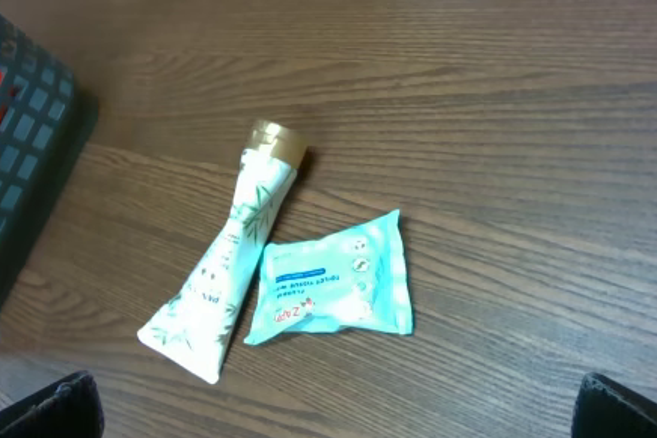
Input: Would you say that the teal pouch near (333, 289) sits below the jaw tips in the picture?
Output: no
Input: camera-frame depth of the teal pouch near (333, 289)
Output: 343 millimetres
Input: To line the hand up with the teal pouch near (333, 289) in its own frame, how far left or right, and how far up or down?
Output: left by 2 millimetres, down by 116 millimetres
